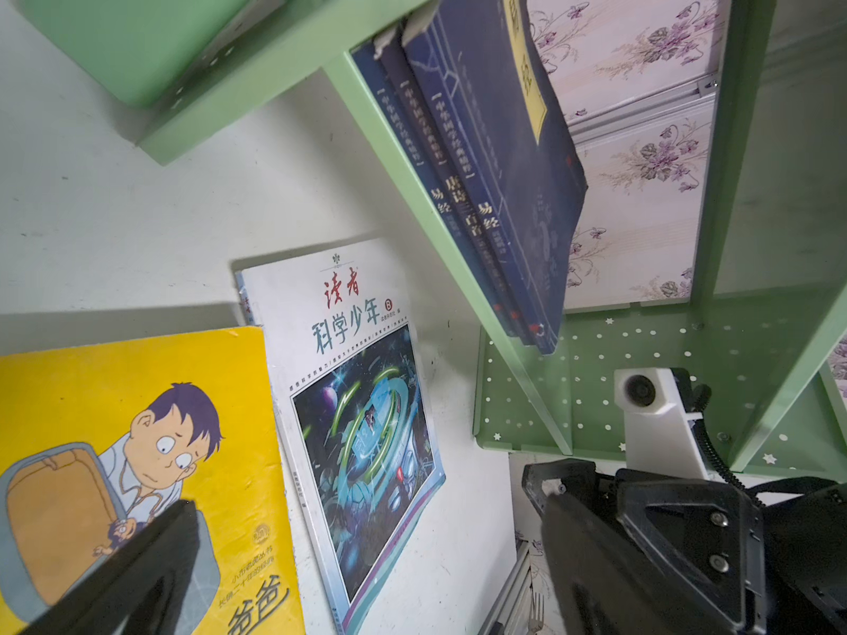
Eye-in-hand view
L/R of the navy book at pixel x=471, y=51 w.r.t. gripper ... Right
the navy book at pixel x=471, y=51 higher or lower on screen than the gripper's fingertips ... Higher
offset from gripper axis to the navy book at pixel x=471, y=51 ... Right: 5 centimeters, up: 12 centimeters
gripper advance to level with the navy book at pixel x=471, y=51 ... 14 centimeters
